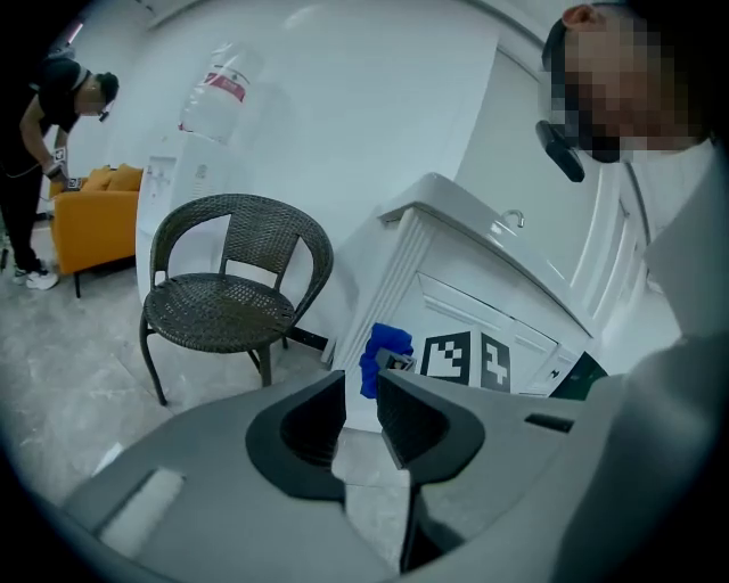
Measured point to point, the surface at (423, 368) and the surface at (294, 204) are 30.9 inches apart.
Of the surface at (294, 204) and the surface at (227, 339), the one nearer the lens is the surface at (227, 339).
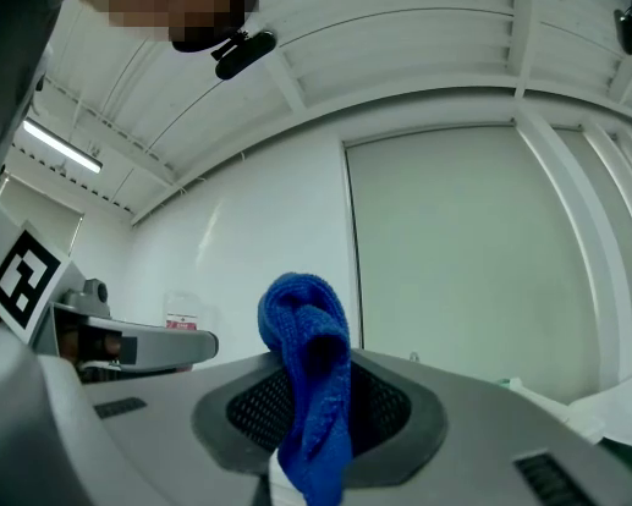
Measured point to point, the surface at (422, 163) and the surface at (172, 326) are 82.3 inches apart.
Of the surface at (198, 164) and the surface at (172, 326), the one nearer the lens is the surface at (172, 326).
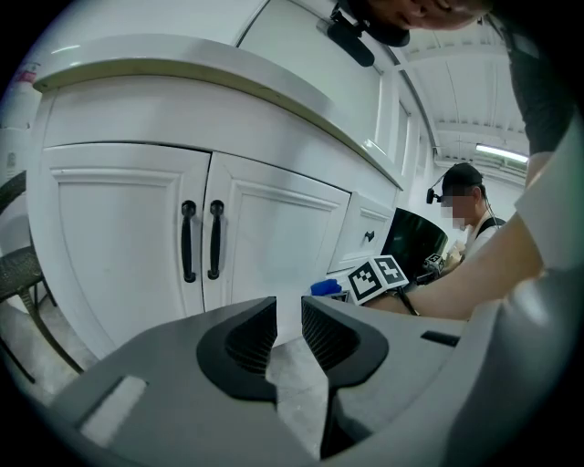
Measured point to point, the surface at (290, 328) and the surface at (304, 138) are 18.9 inches apart.
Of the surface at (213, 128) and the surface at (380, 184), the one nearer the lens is the surface at (213, 128).
